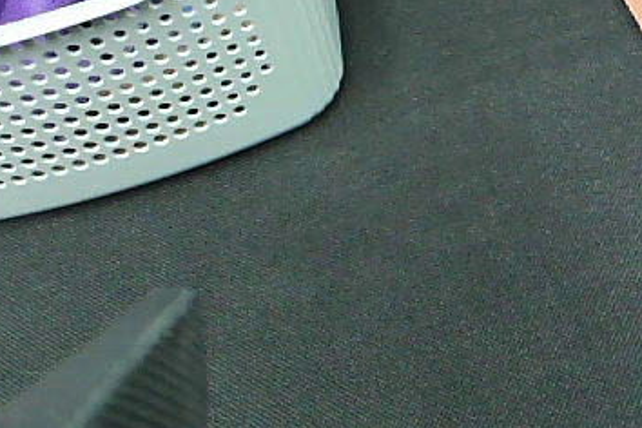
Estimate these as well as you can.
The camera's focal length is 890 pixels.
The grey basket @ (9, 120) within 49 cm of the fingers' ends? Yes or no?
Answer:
Yes.
